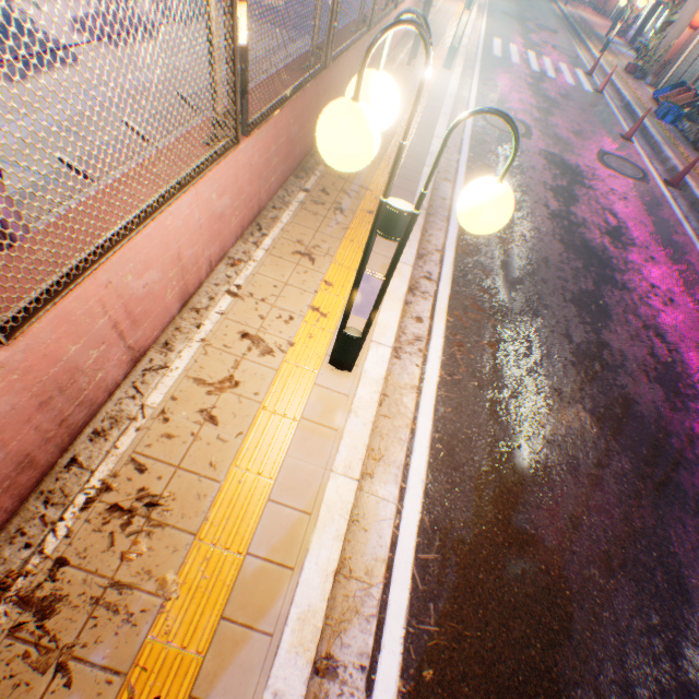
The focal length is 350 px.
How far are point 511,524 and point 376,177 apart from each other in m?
4.94

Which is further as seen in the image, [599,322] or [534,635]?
[599,322]

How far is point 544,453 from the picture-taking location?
3.46 meters

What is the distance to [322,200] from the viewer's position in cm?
478

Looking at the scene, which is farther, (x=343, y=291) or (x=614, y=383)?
(x=614, y=383)

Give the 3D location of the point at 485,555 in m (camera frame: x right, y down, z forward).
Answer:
(1.08, 1.64, 2.79)

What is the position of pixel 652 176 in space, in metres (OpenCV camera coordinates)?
(7.93, -4.53, 9.15)

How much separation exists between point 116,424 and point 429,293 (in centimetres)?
356

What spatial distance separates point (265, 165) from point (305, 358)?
7.50 ft

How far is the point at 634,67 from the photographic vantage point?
15852 millimetres

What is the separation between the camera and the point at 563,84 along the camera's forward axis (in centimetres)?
1298

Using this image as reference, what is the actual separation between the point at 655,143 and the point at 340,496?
14.1 meters

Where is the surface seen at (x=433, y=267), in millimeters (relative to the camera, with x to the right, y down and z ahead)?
(1146, -1131, 4793)

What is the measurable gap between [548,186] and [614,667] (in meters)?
7.76

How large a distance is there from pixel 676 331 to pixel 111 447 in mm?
7179

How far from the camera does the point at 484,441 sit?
11.1ft

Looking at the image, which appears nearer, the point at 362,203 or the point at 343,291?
the point at 343,291

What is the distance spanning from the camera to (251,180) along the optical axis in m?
3.66

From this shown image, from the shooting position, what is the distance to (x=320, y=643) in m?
2.23

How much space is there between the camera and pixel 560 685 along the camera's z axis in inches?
94.7

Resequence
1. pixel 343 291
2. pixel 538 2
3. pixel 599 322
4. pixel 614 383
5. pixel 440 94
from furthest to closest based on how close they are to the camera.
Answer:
pixel 538 2
pixel 440 94
pixel 599 322
pixel 614 383
pixel 343 291

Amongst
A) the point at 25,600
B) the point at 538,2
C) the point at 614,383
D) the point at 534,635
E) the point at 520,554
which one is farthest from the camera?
the point at 538,2

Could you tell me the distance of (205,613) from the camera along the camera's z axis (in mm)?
2049
